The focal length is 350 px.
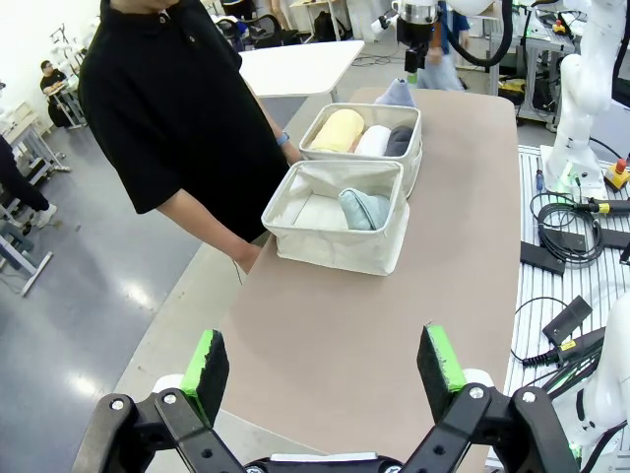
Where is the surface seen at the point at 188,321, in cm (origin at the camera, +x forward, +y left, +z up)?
(194.2, 77.5, -38.6)

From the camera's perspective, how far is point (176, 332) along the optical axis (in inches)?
75.18

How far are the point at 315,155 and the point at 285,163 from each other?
0.159m

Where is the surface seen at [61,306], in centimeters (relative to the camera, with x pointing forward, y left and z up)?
(223.5, 202.9, -40.3)

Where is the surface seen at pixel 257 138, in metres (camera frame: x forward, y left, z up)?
(0.837, 0.160, 0.288)

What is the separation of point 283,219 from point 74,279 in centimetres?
246.1

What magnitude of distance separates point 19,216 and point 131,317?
10.155ft

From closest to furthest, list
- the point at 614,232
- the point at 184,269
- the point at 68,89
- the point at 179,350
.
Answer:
the point at 614,232 < the point at 179,350 < the point at 184,269 < the point at 68,89

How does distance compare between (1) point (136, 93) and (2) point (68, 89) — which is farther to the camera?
(2) point (68, 89)

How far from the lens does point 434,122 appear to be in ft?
3.452

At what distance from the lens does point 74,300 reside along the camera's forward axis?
2250 millimetres

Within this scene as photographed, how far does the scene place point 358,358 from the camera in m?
0.657

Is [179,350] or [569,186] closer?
[569,186]

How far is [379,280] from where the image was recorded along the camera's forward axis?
751 mm

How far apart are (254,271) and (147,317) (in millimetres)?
1546

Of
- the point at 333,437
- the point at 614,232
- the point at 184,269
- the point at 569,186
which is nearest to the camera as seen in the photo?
the point at 333,437

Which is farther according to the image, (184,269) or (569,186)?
(184,269)

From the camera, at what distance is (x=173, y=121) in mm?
648

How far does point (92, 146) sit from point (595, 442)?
17.616 ft

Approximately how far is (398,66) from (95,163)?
11.899ft

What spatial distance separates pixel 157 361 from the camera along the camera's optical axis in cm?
182.0

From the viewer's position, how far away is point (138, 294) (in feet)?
7.053

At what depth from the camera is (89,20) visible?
12.100ft
